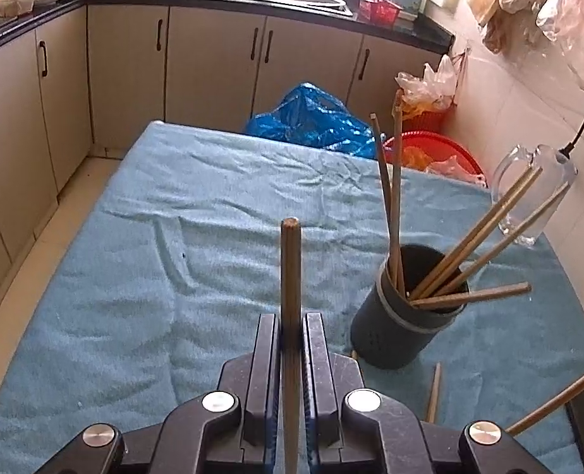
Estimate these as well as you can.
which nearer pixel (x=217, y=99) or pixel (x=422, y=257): pixel (x=422, y=257)
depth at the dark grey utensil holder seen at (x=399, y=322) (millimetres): 304
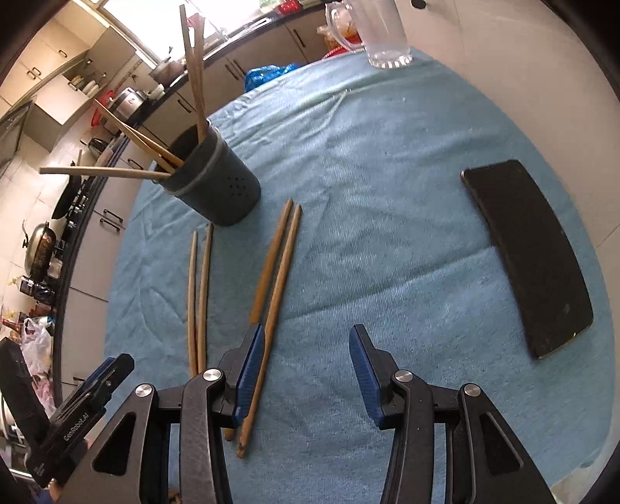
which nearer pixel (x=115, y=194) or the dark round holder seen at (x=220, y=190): dark round holder seen at (x=220, y=190)
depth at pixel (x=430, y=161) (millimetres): 185
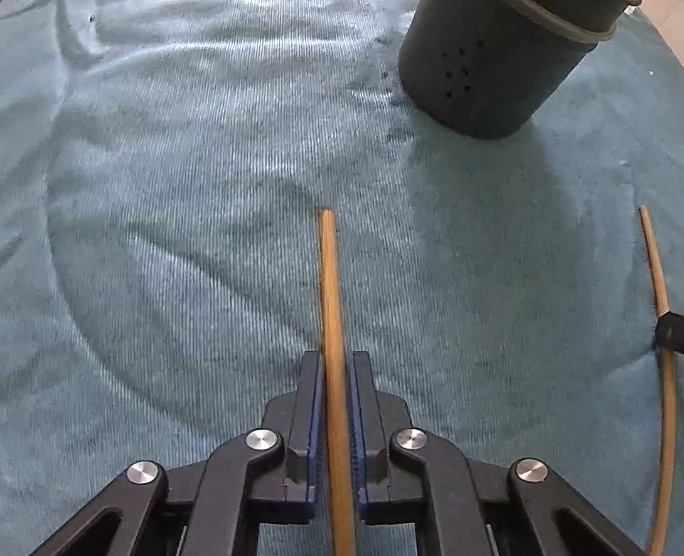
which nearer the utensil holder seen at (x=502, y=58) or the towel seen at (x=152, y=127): utensil holder
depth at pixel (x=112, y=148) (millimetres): 139
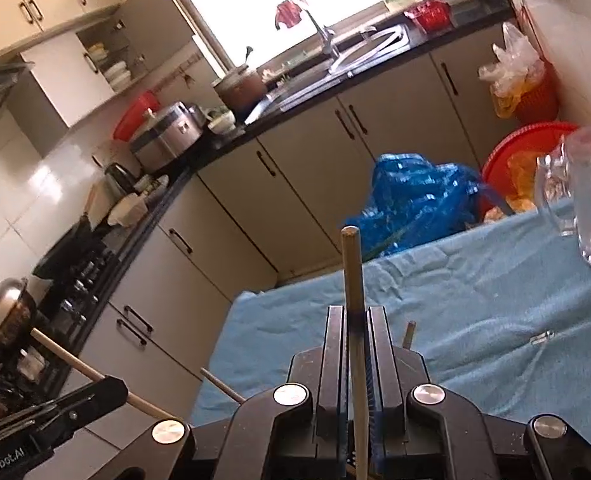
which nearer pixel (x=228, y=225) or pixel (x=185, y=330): pixel (x=185, y=330)
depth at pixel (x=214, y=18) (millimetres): 1795
